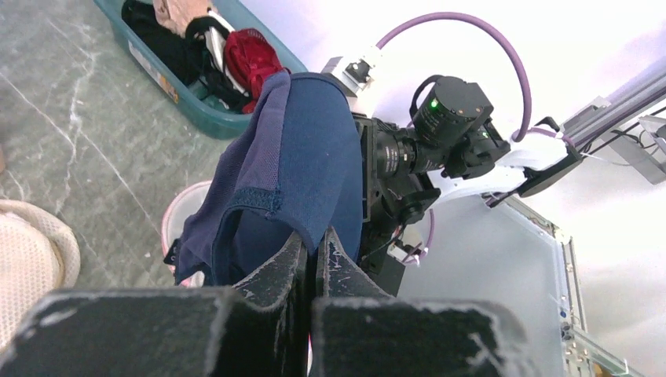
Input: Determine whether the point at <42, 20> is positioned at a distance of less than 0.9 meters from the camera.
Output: Yes
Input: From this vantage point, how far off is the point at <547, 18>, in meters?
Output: 0.555 meters
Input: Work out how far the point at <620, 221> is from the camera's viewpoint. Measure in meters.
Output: 0.840 meters
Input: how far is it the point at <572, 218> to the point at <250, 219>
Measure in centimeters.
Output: 99.6 centimeters
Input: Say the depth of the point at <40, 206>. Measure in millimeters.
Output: 409 millimeters
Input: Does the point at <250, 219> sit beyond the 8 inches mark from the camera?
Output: No
